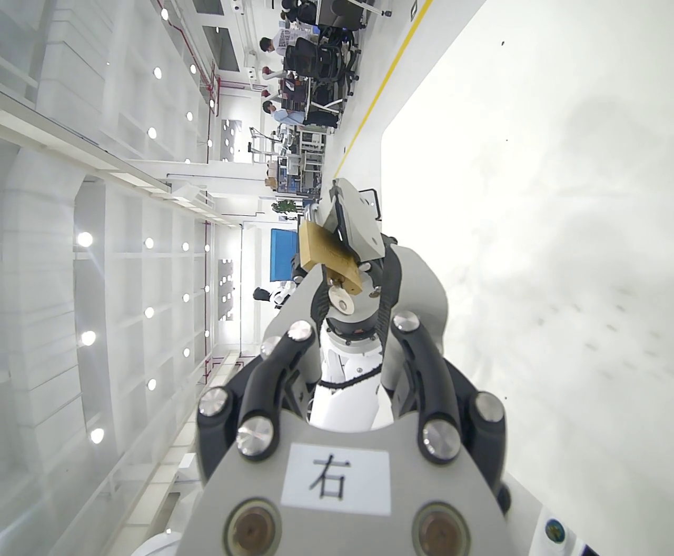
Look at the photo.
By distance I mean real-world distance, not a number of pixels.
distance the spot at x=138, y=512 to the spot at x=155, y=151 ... 5.76 meters
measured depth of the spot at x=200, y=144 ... 5.90 meters
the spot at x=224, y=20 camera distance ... 4.79 meters
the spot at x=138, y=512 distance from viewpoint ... 3.17 meters
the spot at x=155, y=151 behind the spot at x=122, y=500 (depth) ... 1.19 meters
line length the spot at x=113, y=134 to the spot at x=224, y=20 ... 3.58 meters
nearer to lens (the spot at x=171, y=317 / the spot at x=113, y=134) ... the spot at x=113, y=134
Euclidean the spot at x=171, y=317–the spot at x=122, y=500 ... 2.98 meters
